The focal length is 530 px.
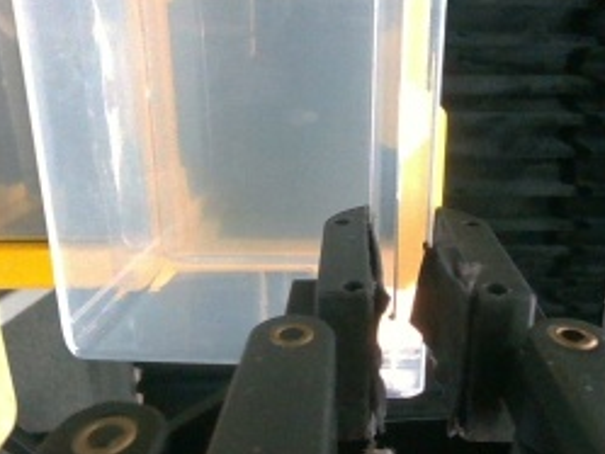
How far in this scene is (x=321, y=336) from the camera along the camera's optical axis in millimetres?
72

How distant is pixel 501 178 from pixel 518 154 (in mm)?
117

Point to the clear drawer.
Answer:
[222, 142]

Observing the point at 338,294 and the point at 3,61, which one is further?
the point at 3,61

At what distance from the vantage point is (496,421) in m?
0.079

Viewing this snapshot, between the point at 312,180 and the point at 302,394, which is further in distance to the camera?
the point at 312,180

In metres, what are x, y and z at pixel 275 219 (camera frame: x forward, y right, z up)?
(0.193, -0.009, 0.003)

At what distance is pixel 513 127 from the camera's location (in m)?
2.031

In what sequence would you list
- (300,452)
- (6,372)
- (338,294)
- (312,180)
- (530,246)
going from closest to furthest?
(300,452) → (338,294) → (312,180) → (6,372) → (530,246)

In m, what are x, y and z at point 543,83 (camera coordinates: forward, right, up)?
(1.983, 0.941, 0.561)

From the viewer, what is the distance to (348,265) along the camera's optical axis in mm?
87

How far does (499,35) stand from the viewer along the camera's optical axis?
6.425 ft

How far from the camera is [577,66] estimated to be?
1.981 meters

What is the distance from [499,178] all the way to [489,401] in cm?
215.7

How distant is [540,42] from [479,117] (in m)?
0.369

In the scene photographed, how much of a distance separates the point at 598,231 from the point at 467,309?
239.4cm

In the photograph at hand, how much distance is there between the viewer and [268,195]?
0.628ft

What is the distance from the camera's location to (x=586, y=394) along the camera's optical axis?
57mm
